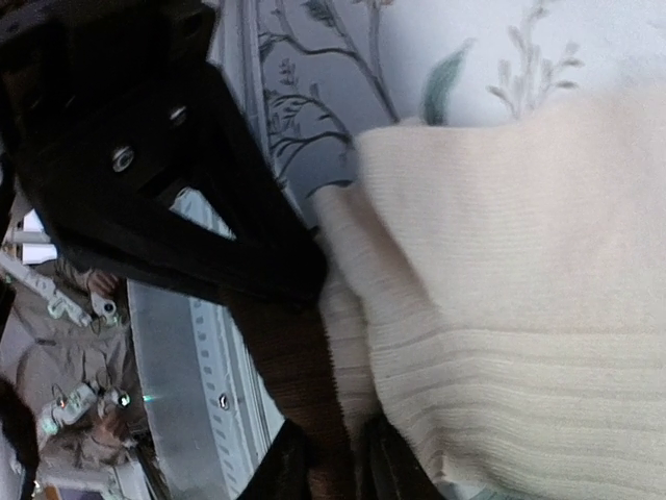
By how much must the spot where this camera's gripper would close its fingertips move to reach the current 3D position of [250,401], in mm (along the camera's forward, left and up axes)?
(74, 45, -27)

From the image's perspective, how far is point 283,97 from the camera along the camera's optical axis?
14.0 centimetres

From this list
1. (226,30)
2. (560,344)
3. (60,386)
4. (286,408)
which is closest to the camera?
(560,344)

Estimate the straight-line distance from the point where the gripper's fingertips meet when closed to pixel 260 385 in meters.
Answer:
0.077

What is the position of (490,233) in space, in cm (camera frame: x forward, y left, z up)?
(6.6, -3.1, 0.3)

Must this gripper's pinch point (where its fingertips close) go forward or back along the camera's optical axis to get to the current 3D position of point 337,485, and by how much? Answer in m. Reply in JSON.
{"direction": "back", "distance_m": 0.017}

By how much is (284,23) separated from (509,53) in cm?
11.4

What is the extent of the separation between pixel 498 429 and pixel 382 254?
49mm

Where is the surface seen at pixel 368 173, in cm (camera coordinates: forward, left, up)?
(8.2, -0.8, 1.7)

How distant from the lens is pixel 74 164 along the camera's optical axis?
0.063 m

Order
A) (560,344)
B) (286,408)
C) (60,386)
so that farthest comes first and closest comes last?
(60,386), (286,408), (560,344)

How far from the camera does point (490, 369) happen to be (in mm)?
68

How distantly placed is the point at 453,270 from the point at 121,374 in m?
0.913

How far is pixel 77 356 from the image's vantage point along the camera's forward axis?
694mm

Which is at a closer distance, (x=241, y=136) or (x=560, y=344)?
(x=560, y=344)

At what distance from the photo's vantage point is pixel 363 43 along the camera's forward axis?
0.338 ft

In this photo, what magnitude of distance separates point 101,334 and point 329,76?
34.93 inches

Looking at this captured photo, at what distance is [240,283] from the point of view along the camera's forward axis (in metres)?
0.087

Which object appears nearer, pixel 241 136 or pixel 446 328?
pixel 446 328

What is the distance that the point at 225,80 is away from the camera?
0.316 feet

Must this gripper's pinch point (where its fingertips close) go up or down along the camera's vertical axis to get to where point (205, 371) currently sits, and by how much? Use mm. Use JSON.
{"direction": "down", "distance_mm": 30}

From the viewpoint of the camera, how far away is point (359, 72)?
0.105 metres

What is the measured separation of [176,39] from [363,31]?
2.36 inches

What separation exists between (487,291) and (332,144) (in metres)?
0.072

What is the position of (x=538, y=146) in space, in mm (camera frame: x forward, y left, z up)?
(60, -40, 20)

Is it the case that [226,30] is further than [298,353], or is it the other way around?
[226,30]

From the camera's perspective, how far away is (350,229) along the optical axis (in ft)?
0.284
